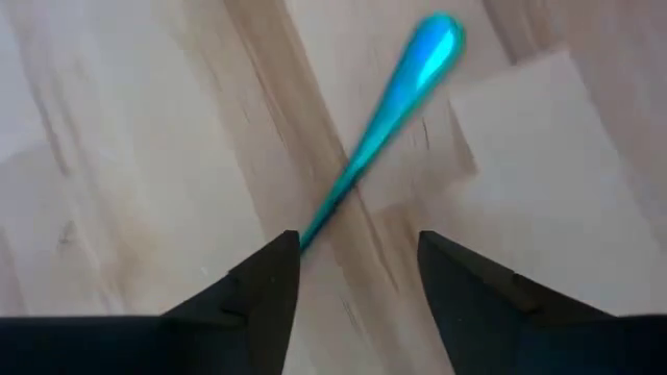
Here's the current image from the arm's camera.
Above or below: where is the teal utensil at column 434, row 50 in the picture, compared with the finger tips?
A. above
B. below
A.
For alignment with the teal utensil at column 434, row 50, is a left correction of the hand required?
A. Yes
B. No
B.
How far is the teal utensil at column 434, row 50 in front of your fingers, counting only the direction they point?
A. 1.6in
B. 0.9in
A.
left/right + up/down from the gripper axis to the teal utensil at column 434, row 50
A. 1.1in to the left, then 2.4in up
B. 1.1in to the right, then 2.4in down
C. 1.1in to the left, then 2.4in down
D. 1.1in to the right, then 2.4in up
D.
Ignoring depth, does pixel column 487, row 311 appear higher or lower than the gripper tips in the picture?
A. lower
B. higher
A.
